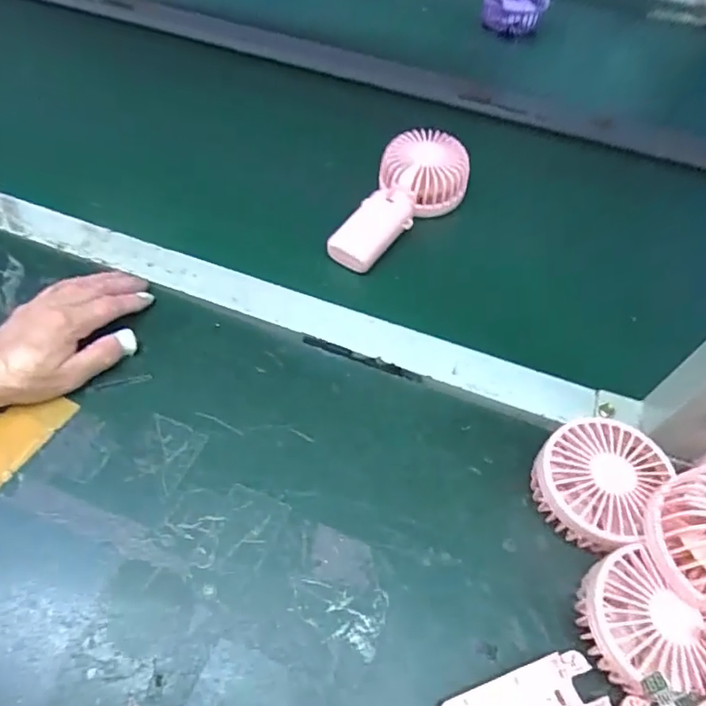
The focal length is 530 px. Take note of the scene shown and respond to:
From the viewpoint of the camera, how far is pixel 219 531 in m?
0.351

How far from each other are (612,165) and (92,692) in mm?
726

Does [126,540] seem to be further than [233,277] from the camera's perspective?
No

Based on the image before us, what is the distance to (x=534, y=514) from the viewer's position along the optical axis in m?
0.376

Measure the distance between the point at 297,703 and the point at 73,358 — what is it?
290mm

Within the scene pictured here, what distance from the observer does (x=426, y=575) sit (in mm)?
345

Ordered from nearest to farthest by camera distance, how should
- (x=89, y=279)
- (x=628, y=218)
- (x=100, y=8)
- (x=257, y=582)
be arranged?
(x=257, y=582)
(x=89, y=279)
(x=628, y=218)
(x=100, y=8)

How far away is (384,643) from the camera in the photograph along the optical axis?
316mm

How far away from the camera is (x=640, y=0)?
92.2cm

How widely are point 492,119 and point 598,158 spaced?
0.436ft

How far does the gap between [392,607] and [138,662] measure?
0.521 ft

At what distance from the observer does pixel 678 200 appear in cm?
65.6

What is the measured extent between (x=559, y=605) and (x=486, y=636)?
54 millimetres

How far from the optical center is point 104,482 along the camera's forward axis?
1.198 feet

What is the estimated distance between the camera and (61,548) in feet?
1.100

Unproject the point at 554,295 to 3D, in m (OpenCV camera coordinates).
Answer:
(0.245, -0.067, 0.679)

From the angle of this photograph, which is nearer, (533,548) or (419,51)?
(533,548)

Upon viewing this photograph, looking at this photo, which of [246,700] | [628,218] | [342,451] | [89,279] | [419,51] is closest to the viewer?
[246,700]

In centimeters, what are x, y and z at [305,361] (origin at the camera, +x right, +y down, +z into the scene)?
(-4.1, 0.9, 44.4)

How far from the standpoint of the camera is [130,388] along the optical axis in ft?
1.370

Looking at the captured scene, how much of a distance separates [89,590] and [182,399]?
15.2 cm

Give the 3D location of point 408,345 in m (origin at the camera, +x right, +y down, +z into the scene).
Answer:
(0.045, -0.004, 0.448)

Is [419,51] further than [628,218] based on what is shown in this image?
Yes
